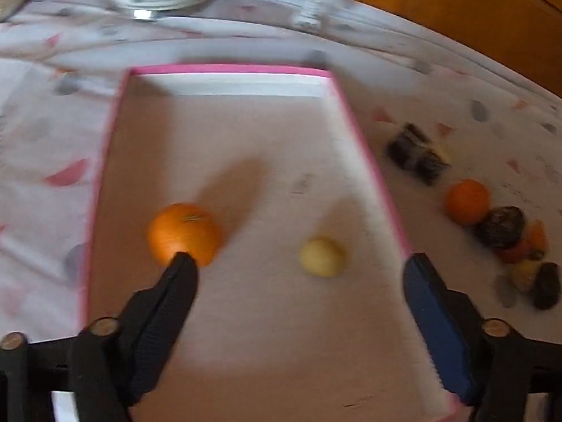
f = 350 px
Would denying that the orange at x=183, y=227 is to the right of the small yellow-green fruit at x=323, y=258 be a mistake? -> no
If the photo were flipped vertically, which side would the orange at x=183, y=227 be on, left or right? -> left
